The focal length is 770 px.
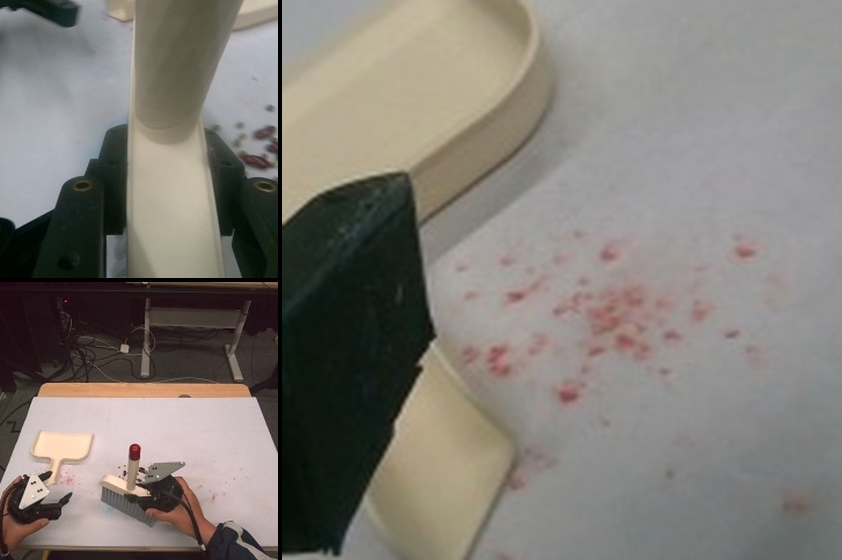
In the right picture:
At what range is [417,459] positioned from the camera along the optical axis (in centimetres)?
15.7

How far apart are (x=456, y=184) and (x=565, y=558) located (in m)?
0.100

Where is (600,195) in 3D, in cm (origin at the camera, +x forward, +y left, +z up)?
(19.4, -1.0, 2.1)

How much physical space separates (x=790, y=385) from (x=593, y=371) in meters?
0.043

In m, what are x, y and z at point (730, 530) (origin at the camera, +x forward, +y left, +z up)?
(0.140, -0.032, -0.046)

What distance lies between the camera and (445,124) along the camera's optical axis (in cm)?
22.7

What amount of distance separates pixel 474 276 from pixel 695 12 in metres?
0.102

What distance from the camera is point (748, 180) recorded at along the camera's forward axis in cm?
18.1

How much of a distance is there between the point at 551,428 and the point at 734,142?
8.4cm

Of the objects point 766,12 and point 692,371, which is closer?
point 692,371

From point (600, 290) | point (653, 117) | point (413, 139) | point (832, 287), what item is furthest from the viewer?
point (413, 139)

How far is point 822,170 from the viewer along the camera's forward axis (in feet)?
0.575

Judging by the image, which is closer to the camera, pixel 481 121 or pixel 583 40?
pixel 481 121

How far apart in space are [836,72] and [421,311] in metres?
0.135

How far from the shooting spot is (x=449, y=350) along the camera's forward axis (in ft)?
0.602

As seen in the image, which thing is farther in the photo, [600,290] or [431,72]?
[431,72]

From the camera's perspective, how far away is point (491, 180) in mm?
209

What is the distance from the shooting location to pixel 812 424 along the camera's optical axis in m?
0.145

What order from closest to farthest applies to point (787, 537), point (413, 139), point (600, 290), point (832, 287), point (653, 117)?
point (787, 537)
point (832, 287)
point (600, 290)
point (653, 117)
point (413, 139)

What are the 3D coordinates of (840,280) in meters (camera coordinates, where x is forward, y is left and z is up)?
(0.159, -0.060, 0.000)

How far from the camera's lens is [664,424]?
15.6cm

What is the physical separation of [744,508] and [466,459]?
0.056m

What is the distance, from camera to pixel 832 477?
13.8 cm
